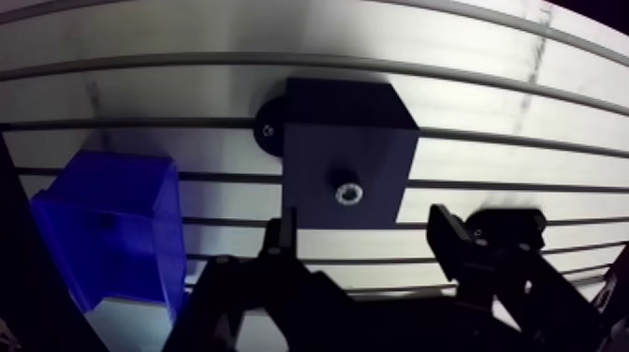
<question>I'd like to know the width of the dark block.</question>
<answer>7.3 cm</answer>
<question>What's the distance from my viewpoint to the dark block?</question>
<answer>19.6 cm</answer>
